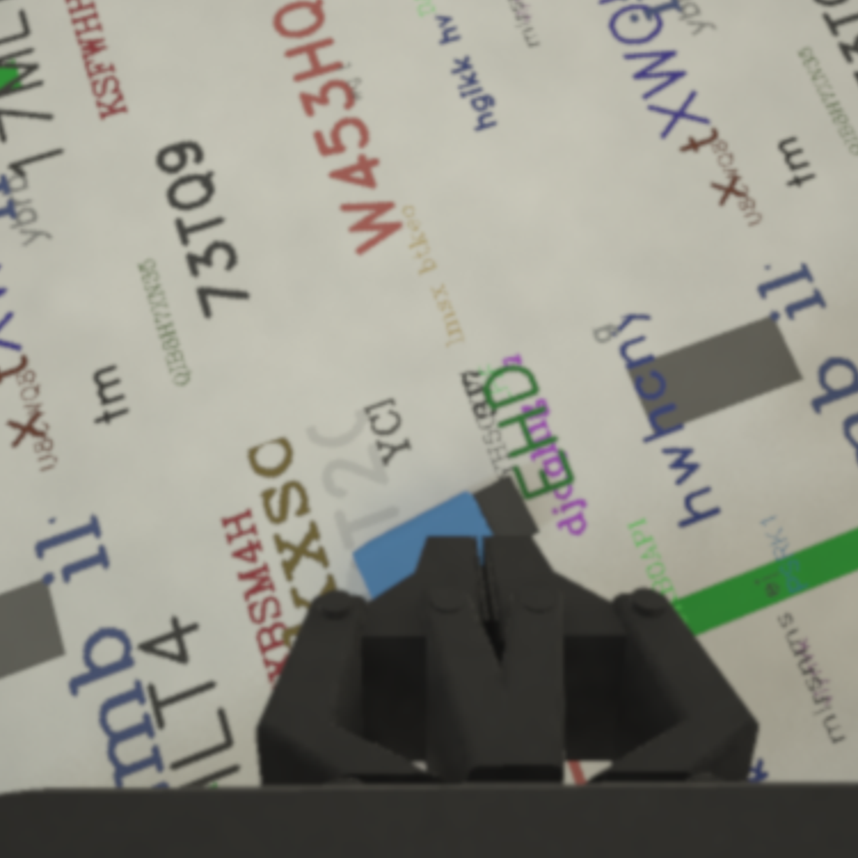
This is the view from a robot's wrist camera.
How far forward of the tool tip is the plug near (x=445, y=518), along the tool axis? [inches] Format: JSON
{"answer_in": 3.3}

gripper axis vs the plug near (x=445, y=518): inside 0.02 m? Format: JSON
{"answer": false}

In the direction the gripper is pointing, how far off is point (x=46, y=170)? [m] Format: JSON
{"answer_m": 0.155}

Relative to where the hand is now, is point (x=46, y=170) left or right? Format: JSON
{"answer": "left"}

